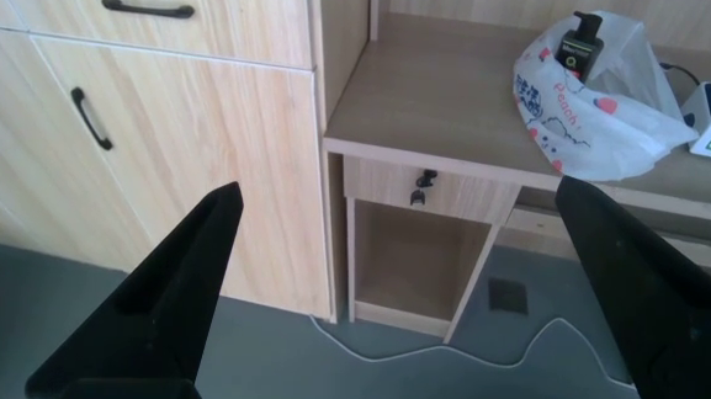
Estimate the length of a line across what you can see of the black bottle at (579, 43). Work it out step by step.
Physical span: about 6.1 cm
Edge pixels: (563, 35), (599, 54)
Span in the image = sqrt((599 - 563)^2 + (54 - 35)^2) = 41 px
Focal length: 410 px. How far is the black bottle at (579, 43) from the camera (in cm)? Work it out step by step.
Distance = focal length * physical span / span in the image = 410 * 6.1 / 41 = 61.0 cm
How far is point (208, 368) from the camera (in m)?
1.035
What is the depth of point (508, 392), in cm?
101.4
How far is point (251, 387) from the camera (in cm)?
101.4
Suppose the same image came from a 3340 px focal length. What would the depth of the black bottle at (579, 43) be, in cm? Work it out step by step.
Distance = focal length * physical span / span in the image = 3340 * 6.1 / 41 = 496.9 cm
